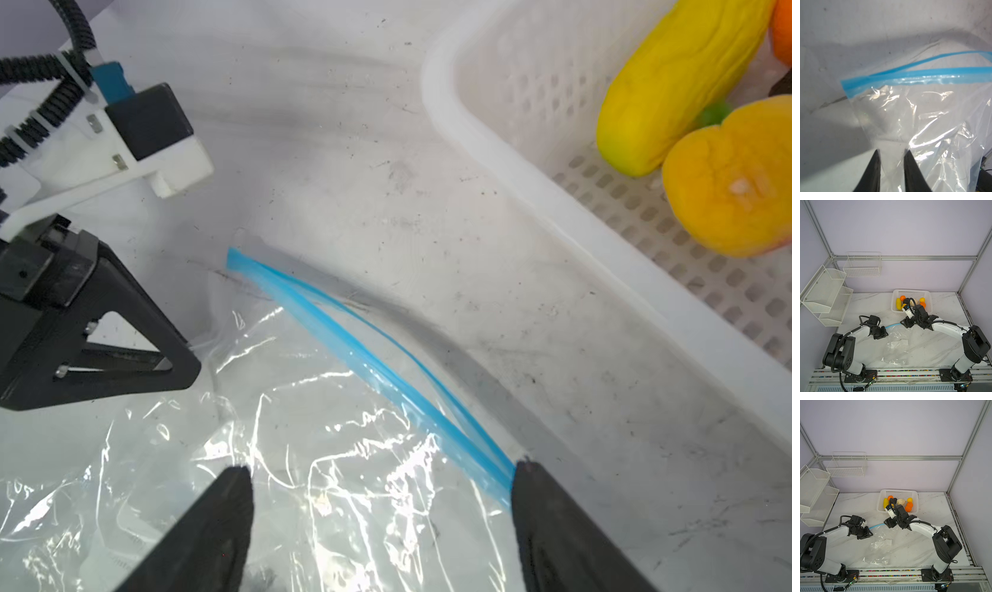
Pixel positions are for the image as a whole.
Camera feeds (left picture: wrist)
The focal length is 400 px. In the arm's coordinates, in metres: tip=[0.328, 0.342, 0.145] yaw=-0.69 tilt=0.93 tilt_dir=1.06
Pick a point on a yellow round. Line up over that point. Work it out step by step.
Yellow round: pixel (763, 176)
Going straight down, the gripper lands at: (427, 469)
Offset right in the image ≈ 0.147 m
Offset up in the image ≈ 0.100 m
Image right, in the arm's axes = (cos(yaw), sin(yaw)) = (cos(-0.69), sin(-0.69)) = (0.771, -0.637)
Image up, in the arm's axes = (-sin(yaw), cos(yaw)) = (0.637, 0.771)
Move = offset right × image right + offset up × image up = 0.147 × (0.771, -0.637) + 0.100 × (0.637, 0.771) = (0.177, -0.017) m
Goal = tip + move = (0.328, 0.342) + (0.177, -0.017) = (0.505, 0.325) m
Distance to move = √(0.177² + (-0.017)²) = 0.178 m
Lined up before the move (within 0.02 m)? 0.178 ≥ 0.02, so no
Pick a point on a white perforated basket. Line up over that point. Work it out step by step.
White perforated basket: pixel (435, 79)
Going straight down, the gripper lands at: (427, 469)
Offset right in the image ≈ 0.023 m
Offset up in the image ≈ 0.132 m
Image right, in the arm's axes = (cos(yaw), sin(yaw)) = (cos(-0.69), sin(-0.69)) = (0.771, -0.637)
Image up, in the arm's axes = (-sin(yaw), cos(yaw)) = (0.637, 0.771)
Move = offset right × image right + offset up × image up = 0.023 × (0.771, -0.637) + 0.132 × (0.637, 0.771) = (0.102, 0.087) m
Goal = tip + move = (0.328, 0.342) + (0.102, 0.087) = (0.430, 0.429) m
Distance to move = √(0.102² + 0.087²) = 0.134 m
Lined up before the move (within 0.02 m)? 0.134 ≥ 0.02, so no
